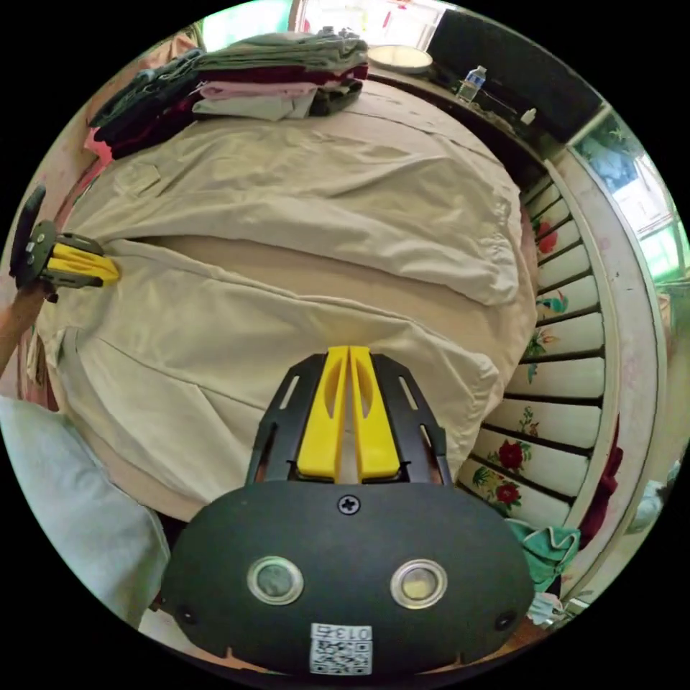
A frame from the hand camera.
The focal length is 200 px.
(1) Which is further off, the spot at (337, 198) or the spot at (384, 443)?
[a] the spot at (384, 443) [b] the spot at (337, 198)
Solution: b
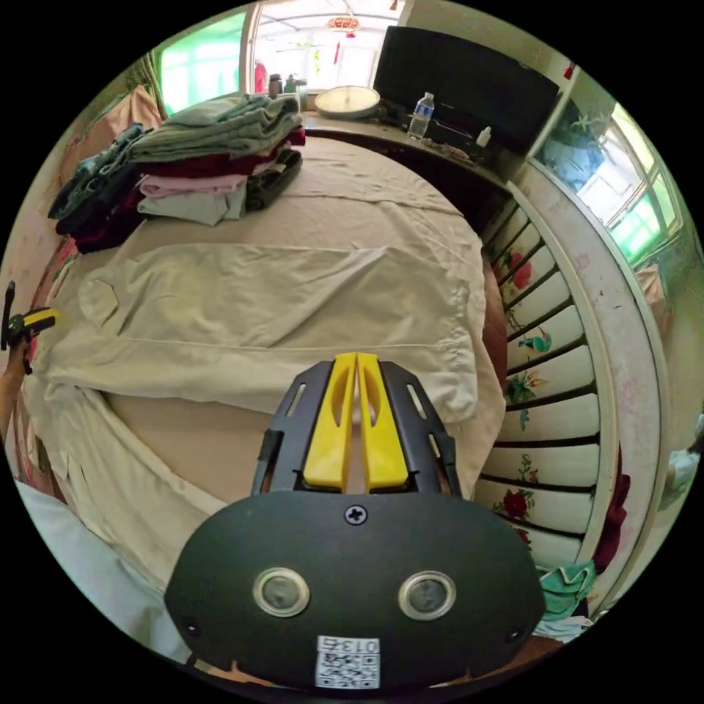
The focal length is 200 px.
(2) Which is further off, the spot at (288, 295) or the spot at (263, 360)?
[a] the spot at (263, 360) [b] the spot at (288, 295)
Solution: b
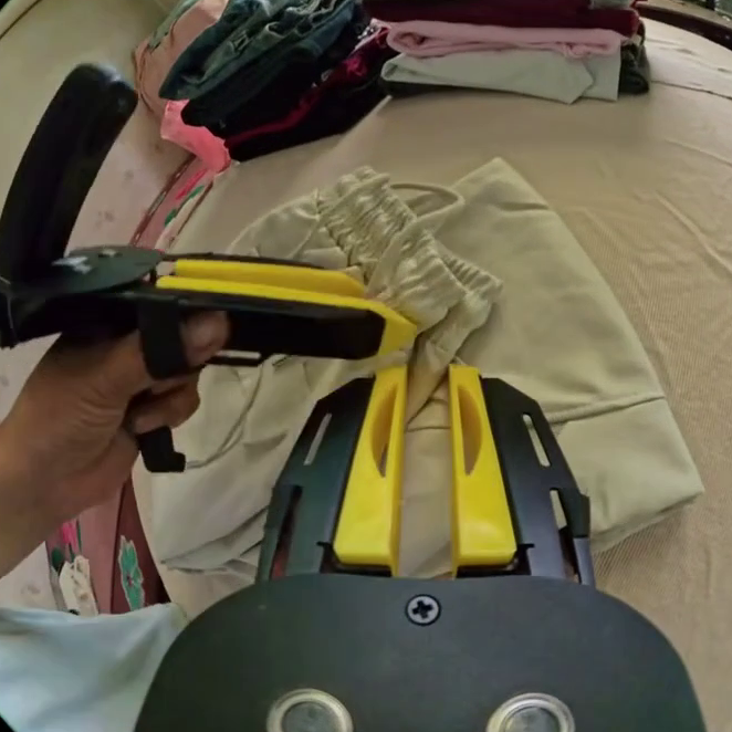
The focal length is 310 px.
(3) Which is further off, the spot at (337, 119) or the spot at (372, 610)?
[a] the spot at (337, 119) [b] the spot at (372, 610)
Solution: a
